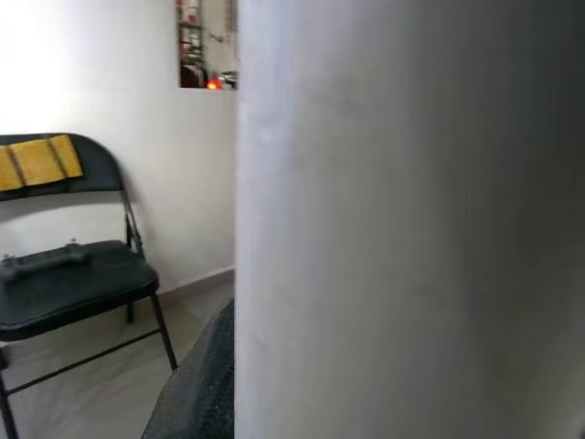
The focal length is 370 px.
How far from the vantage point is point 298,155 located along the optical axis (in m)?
0.046

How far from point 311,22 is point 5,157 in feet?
3.999

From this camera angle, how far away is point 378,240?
0.161ft

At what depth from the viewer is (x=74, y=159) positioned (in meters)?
1.074

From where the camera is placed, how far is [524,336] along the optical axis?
5.3 centimetres

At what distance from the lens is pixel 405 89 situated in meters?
0.044

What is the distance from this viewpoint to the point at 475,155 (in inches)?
1.81

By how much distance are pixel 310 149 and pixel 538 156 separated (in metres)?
0.028

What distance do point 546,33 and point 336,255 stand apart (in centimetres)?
3.5

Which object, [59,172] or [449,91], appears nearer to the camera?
[449,91]

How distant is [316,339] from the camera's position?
0.054 meters

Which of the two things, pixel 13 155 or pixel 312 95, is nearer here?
pixel 312 95

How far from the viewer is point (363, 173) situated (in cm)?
4.7

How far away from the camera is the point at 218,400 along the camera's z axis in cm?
6.4

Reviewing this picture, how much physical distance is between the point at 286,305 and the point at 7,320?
1041mm

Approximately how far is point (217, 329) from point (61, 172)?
1200mm

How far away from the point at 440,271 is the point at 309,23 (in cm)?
3.5

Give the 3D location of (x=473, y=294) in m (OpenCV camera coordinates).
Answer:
(0.025, 0.011, 0.051)

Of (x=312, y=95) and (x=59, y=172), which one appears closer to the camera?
(x=312, y=95)

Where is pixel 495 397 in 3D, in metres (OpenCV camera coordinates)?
(0.030, 0.027, 0.055)

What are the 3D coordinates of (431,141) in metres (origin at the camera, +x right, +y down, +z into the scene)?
(0.017, -0.009, 0.046)
